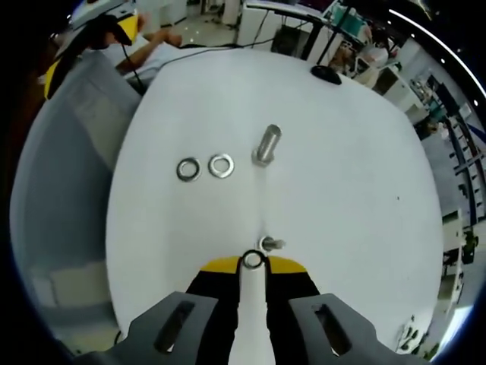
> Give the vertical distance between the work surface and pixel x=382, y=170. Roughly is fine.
About 0 centimetres.
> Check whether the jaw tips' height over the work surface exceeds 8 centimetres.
Nope.
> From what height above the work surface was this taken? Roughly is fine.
About 20 centimetres.
